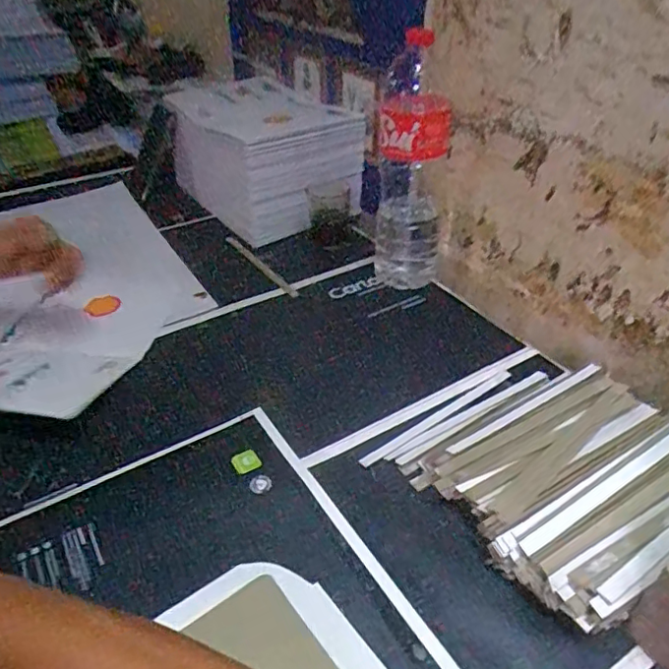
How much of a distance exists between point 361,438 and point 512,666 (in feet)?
0.77

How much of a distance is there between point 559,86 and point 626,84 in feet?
0.24

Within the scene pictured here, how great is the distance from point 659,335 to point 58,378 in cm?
64.9

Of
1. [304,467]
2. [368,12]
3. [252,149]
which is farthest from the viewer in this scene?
[368,12]

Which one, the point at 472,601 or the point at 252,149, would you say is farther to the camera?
the point at 252,149

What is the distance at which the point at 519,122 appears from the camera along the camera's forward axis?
0.66m

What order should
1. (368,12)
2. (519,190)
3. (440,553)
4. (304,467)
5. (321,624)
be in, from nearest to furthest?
(321,624) < (440,553) < (304,467) < (519,190) < (368,12)

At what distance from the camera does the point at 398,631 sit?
0.42 metres

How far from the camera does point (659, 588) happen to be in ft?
1.32

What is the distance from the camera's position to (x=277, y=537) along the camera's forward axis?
0.49m

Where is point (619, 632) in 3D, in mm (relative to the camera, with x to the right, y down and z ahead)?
(209, 218, 416)

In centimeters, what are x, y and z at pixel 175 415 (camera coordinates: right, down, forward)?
(-17.5, 8.9, 62.6)

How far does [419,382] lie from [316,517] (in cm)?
31.3

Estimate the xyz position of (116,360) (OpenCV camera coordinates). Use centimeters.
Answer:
(-25.3, 3.0, 65.9)

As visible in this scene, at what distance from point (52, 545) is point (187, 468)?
12.7 centimetres

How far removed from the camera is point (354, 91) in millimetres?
842

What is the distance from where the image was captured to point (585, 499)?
1.491ft

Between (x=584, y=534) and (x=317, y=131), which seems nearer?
(x=584, y=534)

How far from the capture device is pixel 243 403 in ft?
2.23

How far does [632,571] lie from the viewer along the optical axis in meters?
0.41

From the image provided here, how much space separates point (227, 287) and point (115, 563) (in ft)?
1.57

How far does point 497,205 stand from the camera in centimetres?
72.9

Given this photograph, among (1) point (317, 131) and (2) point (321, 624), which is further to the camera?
(1) point (317, 131)
